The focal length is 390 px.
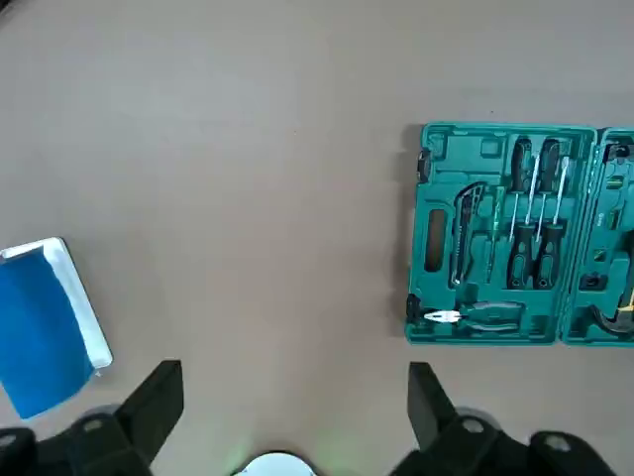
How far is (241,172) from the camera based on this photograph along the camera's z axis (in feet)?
1.974

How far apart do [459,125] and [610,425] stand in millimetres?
636

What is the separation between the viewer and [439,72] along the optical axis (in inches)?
22.22

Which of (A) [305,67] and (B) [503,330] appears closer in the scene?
(A) [305,67]

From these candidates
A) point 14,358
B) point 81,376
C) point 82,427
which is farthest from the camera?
point 81,376

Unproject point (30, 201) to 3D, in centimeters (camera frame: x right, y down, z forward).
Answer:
(-46.6, -6.7, 61.5)

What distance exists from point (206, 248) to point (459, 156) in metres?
0.424

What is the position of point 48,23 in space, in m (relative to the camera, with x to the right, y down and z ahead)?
(-0.390, -0.317, 0.550)

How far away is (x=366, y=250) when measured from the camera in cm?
63.3

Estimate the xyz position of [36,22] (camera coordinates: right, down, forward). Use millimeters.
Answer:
(-407, -318, 550)

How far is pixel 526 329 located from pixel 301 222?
16.44 inches

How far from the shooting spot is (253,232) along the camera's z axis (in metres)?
0.626

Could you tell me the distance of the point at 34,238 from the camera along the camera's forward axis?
2.068 ft

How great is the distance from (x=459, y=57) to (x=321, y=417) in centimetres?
65.0

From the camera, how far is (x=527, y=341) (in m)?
0.642

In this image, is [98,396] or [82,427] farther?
[98,396]

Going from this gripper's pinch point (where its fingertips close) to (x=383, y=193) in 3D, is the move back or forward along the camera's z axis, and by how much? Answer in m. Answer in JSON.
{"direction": "forward", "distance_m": 0.454}

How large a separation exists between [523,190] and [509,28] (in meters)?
0.235

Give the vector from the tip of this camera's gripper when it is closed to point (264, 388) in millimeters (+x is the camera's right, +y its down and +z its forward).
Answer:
(-92, 213, 543)

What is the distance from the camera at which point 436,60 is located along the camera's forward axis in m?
0.560

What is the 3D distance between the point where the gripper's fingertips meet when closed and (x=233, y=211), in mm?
490

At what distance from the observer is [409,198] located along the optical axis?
0.613 metres

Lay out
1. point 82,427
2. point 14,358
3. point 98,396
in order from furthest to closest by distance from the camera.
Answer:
point 98,396, point 14,358, point 82,427

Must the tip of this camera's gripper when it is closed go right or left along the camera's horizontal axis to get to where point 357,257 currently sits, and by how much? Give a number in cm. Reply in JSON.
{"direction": "right", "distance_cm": 7.2}

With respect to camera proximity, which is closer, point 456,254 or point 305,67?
point 305,67

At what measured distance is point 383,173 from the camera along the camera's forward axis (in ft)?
1.975

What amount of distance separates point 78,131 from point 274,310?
1.374 feet
